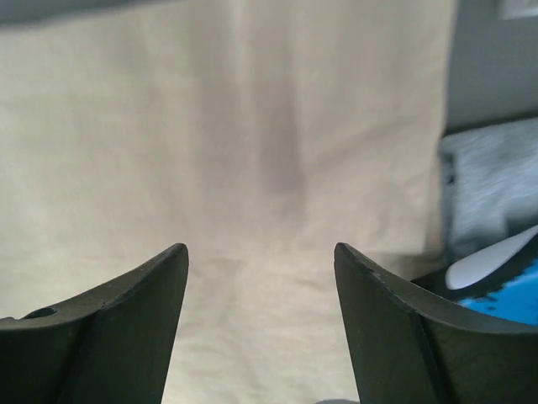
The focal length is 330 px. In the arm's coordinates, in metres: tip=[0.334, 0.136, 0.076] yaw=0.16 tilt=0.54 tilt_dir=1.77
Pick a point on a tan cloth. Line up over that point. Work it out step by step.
Tan cloth: pixel (258, 134)
Spot straight below the gripper: (264, 203)
Offset right in the picture ≈ -0.004 m
Offset up in the picture ≈ 0.043 m
Picture right, in the arm's axes = (cos(yaw), sin(yaw)) = (cos(0.16), sin(0.16)) = (0.987, 0.159)
Picture up, in the arm's axes = (-sin(yaw), cos(yaw)) = (-0.159, 0.987)
Move = offset right × picture right + offset up × picture up = -0.004 × (0.987, 0.159) + 0.043 × (-0.159, 0.987) = (-0.011, 0.042) m
Target = tip + move = (0.334, 0.136) + (-0.011, 0.042) = (0.323, 0.178) m
Length of the move = √((-0.011)² + 0.042²) = 0.043 m
Lined up before moving (within 0.02 m)? 0.043 ≥ 0.02, so no
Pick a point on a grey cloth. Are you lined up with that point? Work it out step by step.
Grey cloth: pixel (490, 163)
Spot straight below the gripper: (264, 203)
Offset right in the picture ≈ 0.121 m
Offset up in the picture ≈ 0.033 m
Picture right, in the arm's axes = (cos(yaw), sin(yaw)) = (cos(0.16), sin(0.16)) = (0.987, 0.159)
Picture up, in the arm's axes = (-sin(yaw), cos(yaw)) = (-0.159, 0.987)
Move = offset right × picture right + offset up × picture up = 0.121 × (0.987, 0.159) + 0.033 × (-0.159, 0.987) = (0.114, 0.052) m
Target = tip + move = (0.334, 0.136) + (0.114, 0.052) = (0.448, 0.188) m
Length of the move = √(0.114² + 0.052²) = 0.125 m
Lined up (within 0.02 m)? 0.125 ≥ 0.02, so no
